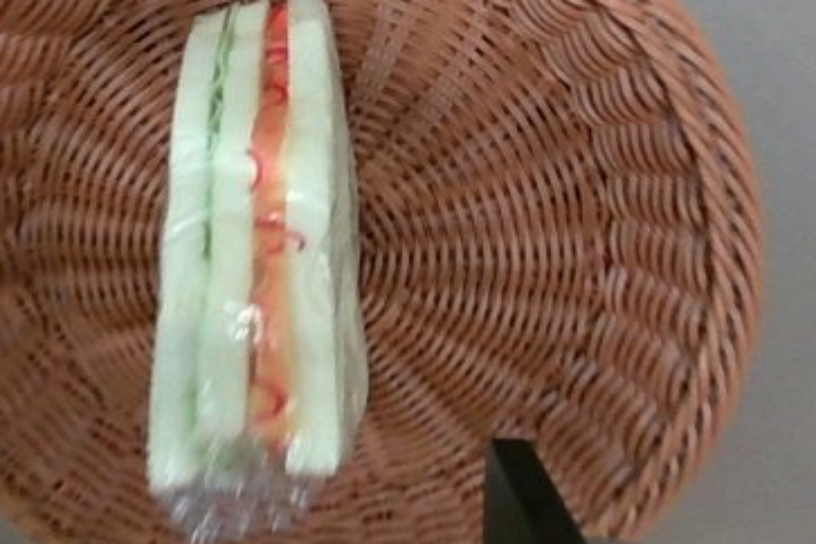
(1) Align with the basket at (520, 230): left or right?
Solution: right
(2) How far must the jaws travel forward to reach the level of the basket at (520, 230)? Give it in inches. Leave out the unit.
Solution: 5.9
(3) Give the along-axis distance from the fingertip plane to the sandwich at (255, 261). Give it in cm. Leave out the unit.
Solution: 7.3
